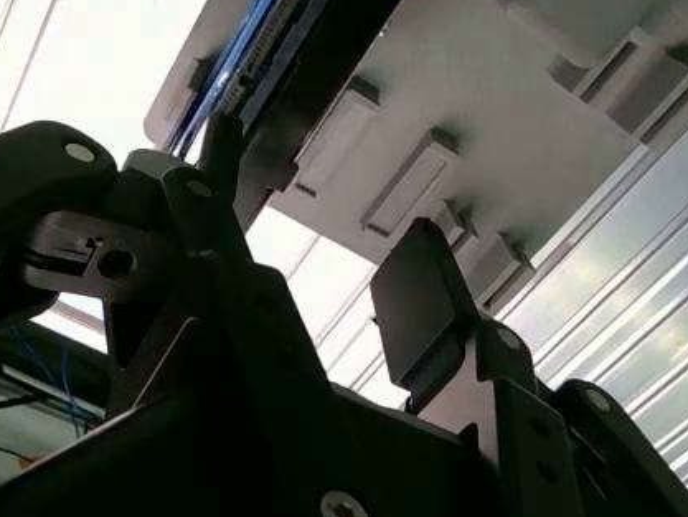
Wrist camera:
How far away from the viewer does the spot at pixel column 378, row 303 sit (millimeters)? That's 155 millimetres.
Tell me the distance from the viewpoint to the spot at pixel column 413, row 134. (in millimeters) Looks like 312 millimetres.
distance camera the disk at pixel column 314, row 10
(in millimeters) 140 millimetres.
